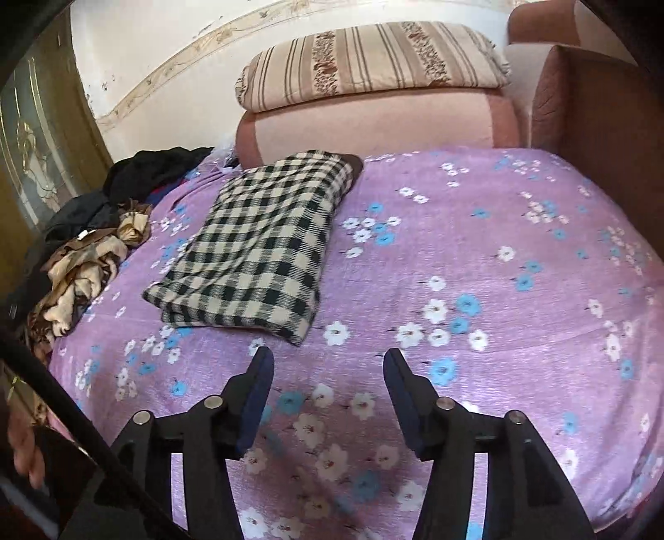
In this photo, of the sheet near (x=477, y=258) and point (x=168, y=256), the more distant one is point (x=168, y=256).
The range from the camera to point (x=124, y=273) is 42.3 centimeters.
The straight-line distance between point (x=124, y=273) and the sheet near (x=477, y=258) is 63.1 centimeters.
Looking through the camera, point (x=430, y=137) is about 50.4 centimeters away.
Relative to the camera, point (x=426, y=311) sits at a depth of 21.3 centimeters.
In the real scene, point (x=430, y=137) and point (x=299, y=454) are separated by 64.9 centimeters, point to point.
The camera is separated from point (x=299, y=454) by 14.7 centimeters.
